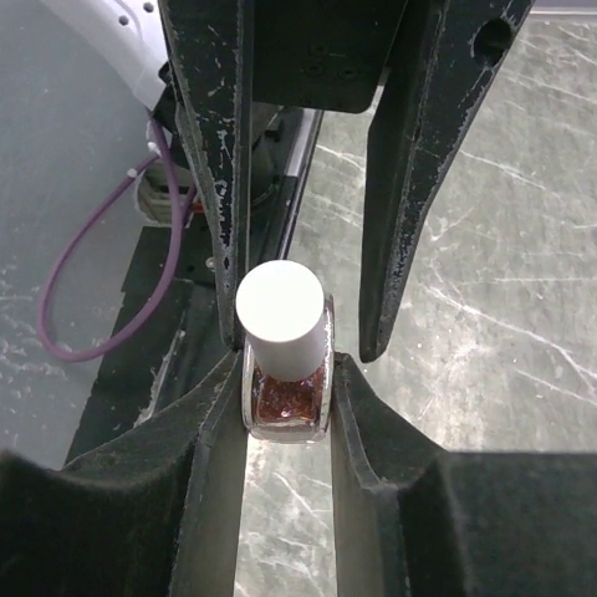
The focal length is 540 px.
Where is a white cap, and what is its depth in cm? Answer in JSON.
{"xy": [281, 291], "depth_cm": 9.7}
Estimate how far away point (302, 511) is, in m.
0.367
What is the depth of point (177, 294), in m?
0.444
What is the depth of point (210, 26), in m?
0.107
